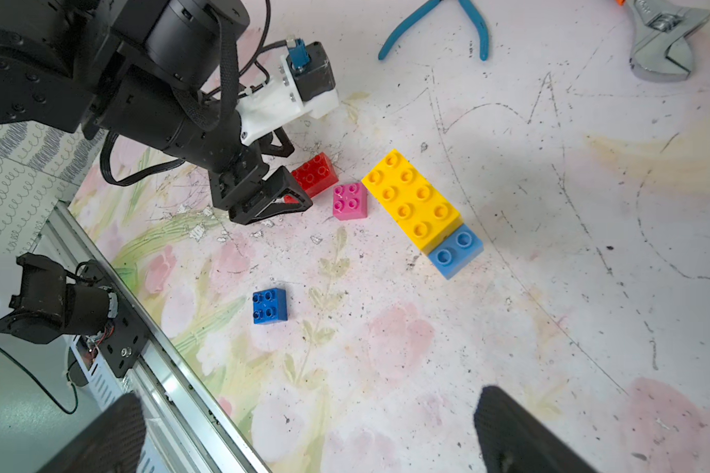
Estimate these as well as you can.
**Which of the oblong yellow studded plastic brick seen at column 425, row 215 or the pink brick seen at column 349, row 194 could a straight wire from the camera reach only using the longer length? Format: JSON**
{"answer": "the pink brick"}

**Were the pink brick seen at column 349, row 194 moved across to the gripper's other side, would it appear right of the gripper in the image? Format: JSON**
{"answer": "no"}

